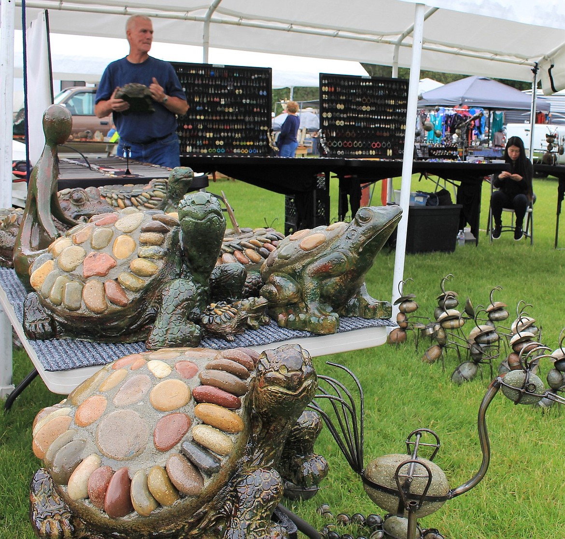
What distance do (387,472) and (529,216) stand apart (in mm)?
5999

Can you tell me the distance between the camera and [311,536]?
4.11 feet

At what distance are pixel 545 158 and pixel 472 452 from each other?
15.6 ft

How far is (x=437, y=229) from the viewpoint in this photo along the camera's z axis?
5625mm

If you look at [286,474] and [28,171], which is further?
[28,171]

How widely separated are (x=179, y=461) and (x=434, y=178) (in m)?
13.9

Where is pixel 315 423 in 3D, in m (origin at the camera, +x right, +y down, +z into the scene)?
(0.08, 0.37, 1.39)

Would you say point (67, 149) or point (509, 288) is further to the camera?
point (67, 149)

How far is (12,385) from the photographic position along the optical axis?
251 centimetres

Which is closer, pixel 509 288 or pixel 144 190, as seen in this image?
pixel 144 190

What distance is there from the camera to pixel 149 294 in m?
1.51

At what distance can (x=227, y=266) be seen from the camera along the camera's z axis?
1.71 meters

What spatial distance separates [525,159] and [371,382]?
15.3ft

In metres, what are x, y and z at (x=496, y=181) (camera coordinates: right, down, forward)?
(2.46, -1.02, 6.57)

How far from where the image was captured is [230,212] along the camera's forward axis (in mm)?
2344

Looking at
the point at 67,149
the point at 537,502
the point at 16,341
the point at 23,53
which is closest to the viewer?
the point at 537,502

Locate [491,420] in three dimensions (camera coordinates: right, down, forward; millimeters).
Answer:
(870, 629, 2383)

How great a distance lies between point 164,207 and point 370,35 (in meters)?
4.64

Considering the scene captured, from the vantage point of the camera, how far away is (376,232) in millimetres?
1713

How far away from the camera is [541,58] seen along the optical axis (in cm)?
555

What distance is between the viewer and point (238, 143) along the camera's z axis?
5180 millimetres

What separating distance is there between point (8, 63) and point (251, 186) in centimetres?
940

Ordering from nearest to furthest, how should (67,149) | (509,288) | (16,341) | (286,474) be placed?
1. (286,474)
2. (16,341)
3. (509,288)
4. (67,149)
